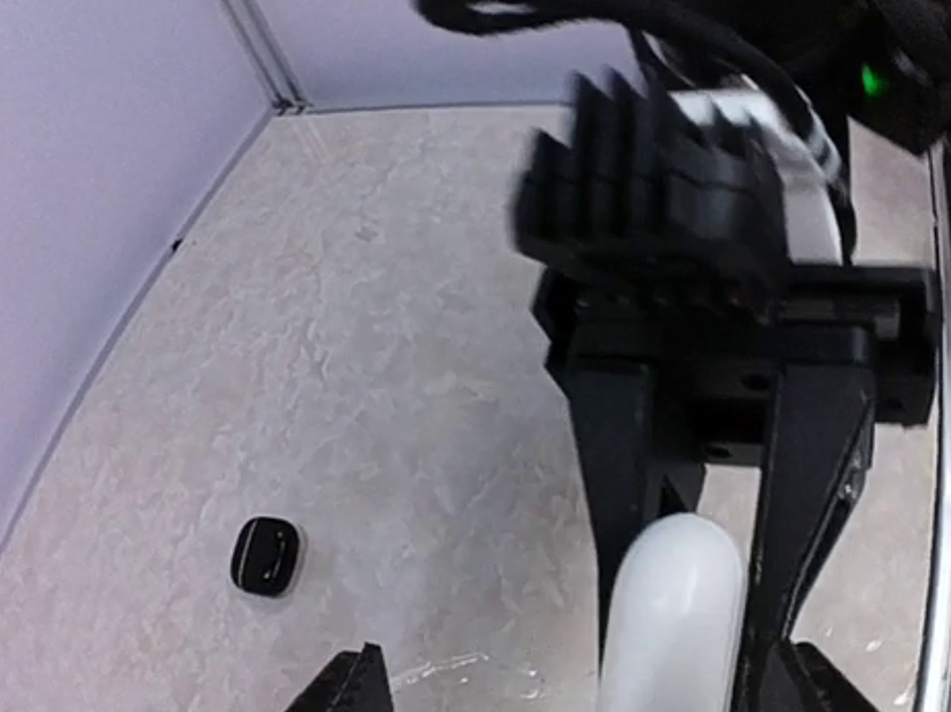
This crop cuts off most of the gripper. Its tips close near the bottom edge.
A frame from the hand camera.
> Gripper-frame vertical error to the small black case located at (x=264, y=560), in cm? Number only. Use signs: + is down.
23.6
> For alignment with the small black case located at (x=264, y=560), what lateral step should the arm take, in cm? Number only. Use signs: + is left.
19.4
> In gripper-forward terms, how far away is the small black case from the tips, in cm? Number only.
25.4
